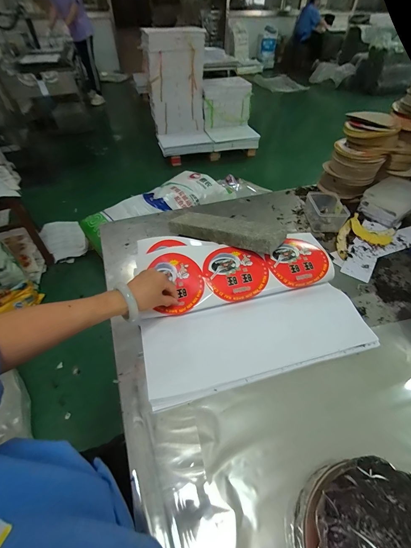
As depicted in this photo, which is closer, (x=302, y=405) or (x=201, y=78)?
(x=302, y=405)

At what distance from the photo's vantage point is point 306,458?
1.125ft

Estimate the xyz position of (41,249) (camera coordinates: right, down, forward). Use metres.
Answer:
(-0.978, -0.139, 1.464)

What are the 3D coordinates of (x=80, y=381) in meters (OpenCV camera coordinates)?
(-0.549, 0.472, 1.041)

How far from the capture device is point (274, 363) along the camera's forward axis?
0.443 m

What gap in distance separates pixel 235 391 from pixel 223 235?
1.117 feet

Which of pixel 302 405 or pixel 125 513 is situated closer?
pixel 125 513

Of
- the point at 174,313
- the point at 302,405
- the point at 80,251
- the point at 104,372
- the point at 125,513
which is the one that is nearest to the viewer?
the point at 125,513

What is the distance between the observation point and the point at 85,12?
1740mm

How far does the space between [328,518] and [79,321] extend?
1.331 ft

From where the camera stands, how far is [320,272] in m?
0.558

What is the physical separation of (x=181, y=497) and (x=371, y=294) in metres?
0.553

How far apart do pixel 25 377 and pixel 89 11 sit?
92.57 inches

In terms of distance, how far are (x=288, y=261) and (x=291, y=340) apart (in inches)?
7.29

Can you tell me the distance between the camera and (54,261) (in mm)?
1483

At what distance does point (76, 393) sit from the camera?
1.006m

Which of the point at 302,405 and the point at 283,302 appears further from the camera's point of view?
the point at 283,302

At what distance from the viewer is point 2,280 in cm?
108.0

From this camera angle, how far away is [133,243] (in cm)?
68.3

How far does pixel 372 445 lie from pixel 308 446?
3.93 inches

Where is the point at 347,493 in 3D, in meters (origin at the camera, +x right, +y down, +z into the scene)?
(0.170, 0.264, 0.279)

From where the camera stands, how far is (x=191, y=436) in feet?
1.217

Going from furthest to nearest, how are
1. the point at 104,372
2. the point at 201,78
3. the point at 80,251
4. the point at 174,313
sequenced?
the point at 201,78
the point at 80,251
the point at 104,372
the point at 174,313
